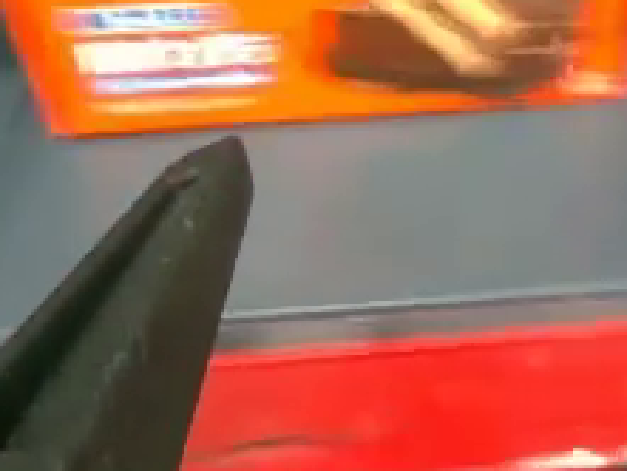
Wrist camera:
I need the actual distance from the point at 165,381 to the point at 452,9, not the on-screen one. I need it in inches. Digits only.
7.7
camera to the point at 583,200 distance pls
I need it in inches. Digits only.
10.2
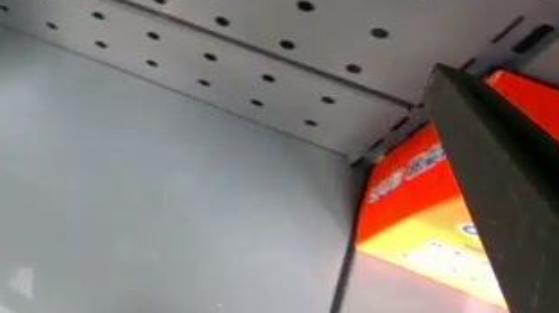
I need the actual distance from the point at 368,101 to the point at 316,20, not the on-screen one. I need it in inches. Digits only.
1.8
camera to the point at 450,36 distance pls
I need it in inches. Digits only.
6.9
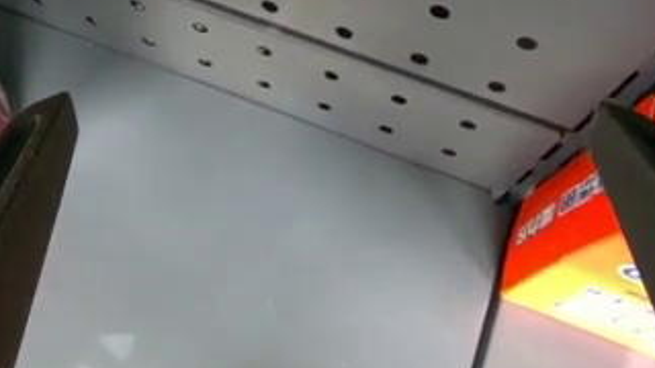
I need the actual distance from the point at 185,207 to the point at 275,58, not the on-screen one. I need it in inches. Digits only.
2.9
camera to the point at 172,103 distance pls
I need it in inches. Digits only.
10.6
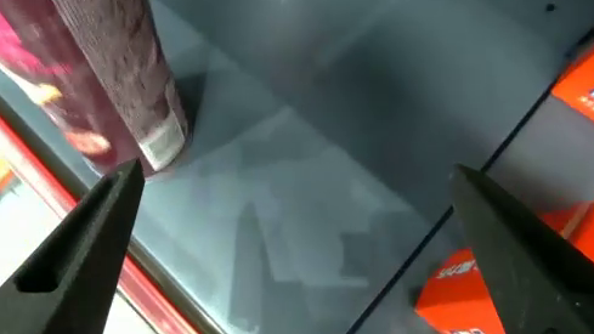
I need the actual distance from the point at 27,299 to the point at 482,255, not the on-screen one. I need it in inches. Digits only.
4.0
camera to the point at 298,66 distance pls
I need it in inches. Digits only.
10.8
